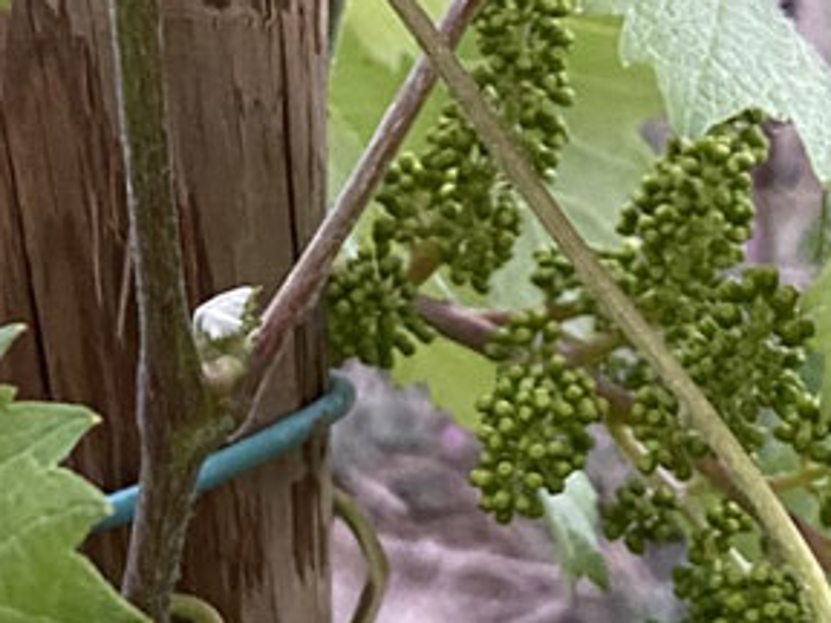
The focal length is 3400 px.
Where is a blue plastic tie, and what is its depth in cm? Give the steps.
Pixel: (249, 448)
Endpoints: (102, 523), (353, 396)
Apparent size = √((353 − 102)² + (523 − 396)²) = 281 px
Physical size ≈ 4.3 cm
Distance from the camera = focal length × physical size ÷ apparent size = 3400 × 4.3 ÷ 281 = 52.0 cm
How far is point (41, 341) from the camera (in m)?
0.52
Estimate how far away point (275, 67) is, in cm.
52.1
